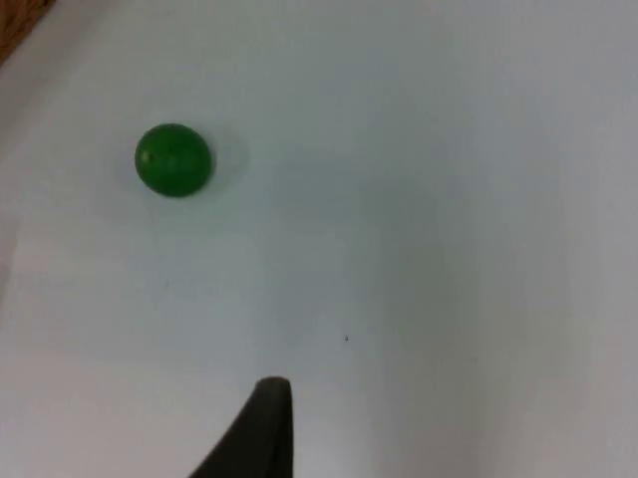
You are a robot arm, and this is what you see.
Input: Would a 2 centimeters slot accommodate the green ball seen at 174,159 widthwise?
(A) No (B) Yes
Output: (A) No
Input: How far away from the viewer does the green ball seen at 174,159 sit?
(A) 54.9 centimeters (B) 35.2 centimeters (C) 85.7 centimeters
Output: (B) 35.2 centimeters
